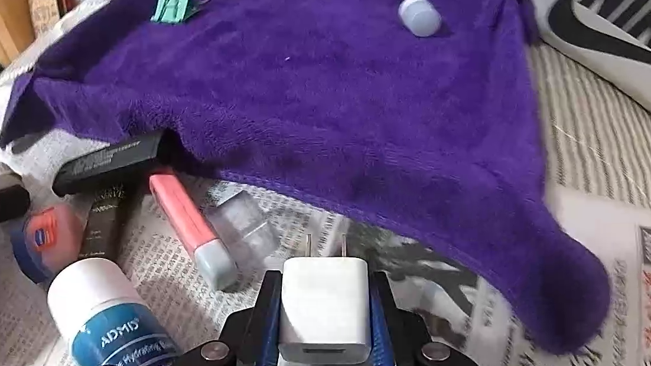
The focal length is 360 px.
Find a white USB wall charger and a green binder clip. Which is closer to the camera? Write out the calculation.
White USB wall charger: at (324, 308), depth ≈ 9.9 cm
Green binder clip: at (171, 7), depth ≈ 26.5 cm
Compare the depths: 9.9 < 26.5
Answer: white USB wall charger
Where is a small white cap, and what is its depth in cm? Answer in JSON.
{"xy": [417, 16], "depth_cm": 21.6}
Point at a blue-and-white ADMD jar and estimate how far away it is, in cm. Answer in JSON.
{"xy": [111, 322], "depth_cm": 9.1}
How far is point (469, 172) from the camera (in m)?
0.113
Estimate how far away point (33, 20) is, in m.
0.589
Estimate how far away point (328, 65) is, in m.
0.209
